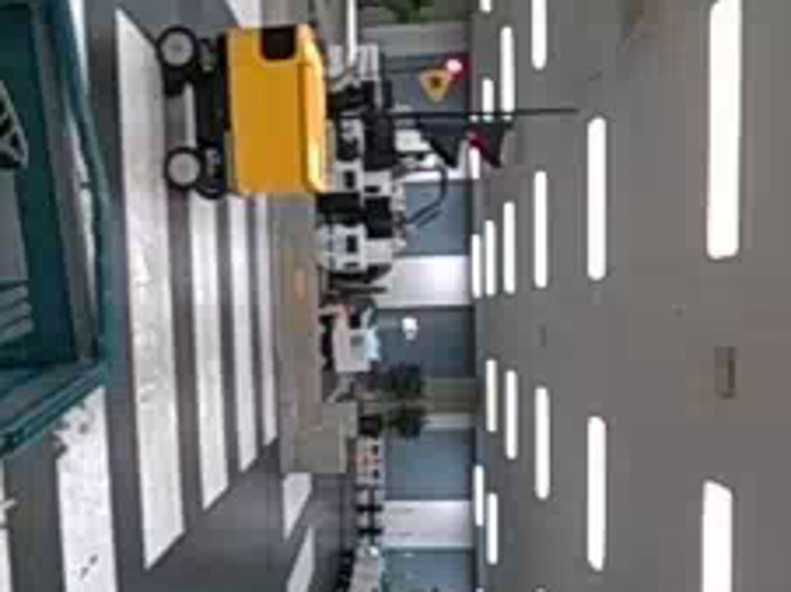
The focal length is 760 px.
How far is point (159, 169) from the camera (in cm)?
338.9
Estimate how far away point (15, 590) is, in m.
2.074
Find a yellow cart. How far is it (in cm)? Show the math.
Pixel: (250, 71)
Edges: (239, 30), (245, 195)
Span in pixels = √((245 − 239)² + (195 − 30)²) = 165 px
Physical span ≈ 70.9 cm
Distance from the camera = focal length × physical span ÷ span in pixels = 760 × 70.9 ÷ 165 = 326.6 cm
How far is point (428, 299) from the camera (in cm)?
1363.3
